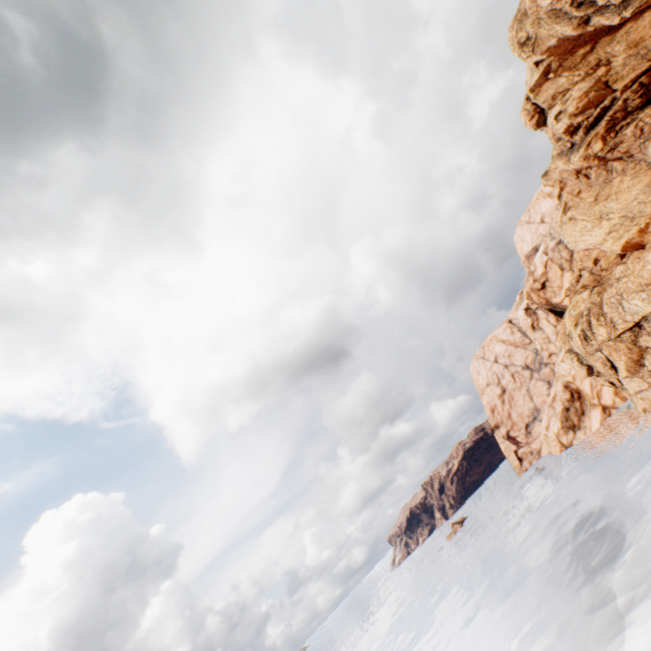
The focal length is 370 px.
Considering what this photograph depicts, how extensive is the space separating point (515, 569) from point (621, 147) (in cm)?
4847

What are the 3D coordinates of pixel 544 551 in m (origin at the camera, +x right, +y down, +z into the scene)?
(23.37, 24.09, 39.72)

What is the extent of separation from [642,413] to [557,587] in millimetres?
28014

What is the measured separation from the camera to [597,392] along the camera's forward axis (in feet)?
206

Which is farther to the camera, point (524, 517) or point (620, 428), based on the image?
point (524, 517)

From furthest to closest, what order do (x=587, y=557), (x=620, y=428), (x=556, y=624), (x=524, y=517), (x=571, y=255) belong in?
(x=571, y=255), (x=524, y=517), (x=620, y=428), (x=587, y=557), (x=556, y=624)

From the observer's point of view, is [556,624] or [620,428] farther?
[620,428]

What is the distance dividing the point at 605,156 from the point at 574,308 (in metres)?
23.9

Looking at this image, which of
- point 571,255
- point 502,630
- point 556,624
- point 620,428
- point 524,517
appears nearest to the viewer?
point 556,624

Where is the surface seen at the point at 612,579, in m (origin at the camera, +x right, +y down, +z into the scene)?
(19.98, 17.66, 26.05)

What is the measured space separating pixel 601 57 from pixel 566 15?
7865 mm

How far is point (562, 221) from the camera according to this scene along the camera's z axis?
180ft

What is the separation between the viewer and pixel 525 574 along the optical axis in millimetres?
39365

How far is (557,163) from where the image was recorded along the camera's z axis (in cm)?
4743

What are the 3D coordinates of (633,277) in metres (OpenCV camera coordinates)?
(39.90, -6.21, 48.18)

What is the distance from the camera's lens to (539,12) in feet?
97.5

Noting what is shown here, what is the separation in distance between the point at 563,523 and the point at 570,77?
46728 mm

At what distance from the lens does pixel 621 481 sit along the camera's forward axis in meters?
37.2

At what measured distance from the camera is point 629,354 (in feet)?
158

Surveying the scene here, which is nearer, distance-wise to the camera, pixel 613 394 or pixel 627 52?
pixel 627 52

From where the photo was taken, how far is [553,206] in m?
71.9

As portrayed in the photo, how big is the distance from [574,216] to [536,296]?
26.3m

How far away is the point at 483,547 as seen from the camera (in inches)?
2524
